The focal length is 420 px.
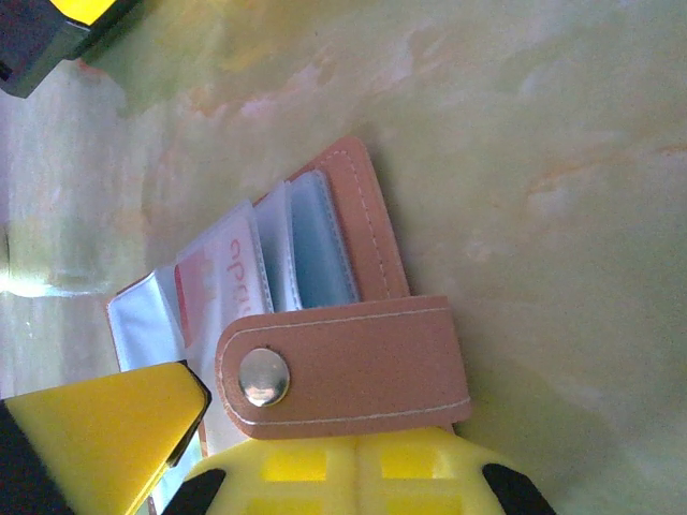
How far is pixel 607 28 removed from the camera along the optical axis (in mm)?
64

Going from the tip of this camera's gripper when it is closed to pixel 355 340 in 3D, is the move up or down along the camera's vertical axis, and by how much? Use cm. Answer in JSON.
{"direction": "up", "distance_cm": 2.3}

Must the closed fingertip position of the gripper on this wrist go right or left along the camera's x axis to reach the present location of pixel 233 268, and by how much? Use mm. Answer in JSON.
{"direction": "left", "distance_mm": 30}

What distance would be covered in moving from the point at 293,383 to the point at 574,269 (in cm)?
5.0

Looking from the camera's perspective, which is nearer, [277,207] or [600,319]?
[600,319]

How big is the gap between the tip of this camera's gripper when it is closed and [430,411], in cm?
3.2

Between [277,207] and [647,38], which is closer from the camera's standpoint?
[647,38]

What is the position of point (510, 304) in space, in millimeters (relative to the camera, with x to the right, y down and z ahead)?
(30, 8, 76)

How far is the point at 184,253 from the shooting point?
12.9 centimetres

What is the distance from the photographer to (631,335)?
2.50 inches

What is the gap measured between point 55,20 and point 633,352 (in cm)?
20.1

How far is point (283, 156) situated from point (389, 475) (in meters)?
0.085

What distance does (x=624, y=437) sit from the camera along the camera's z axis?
6.5cm

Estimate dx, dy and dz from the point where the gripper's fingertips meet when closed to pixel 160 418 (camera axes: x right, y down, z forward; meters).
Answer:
(-0.048, 0.004, 0.011)

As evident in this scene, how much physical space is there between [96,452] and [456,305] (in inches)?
3.29

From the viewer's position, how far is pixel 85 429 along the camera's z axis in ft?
0.299

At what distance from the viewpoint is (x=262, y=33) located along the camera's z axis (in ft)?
0.405

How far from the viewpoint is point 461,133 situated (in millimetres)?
82

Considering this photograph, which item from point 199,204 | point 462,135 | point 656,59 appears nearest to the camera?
point 656,59

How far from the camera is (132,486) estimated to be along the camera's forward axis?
3.58 inches

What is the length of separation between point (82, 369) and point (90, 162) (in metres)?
0.128

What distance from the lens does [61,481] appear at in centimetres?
8.4

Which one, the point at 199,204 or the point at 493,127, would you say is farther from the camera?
the point at 199,204

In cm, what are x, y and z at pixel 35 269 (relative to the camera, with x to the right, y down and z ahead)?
(-25.4, 0.9, 33.8)

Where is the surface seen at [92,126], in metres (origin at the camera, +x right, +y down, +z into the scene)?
(-0.141, -0.073, 0.230)

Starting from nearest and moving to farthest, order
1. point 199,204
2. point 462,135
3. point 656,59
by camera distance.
point 656,59 < point 462,135 < point 199,204

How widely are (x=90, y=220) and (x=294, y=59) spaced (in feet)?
0.604
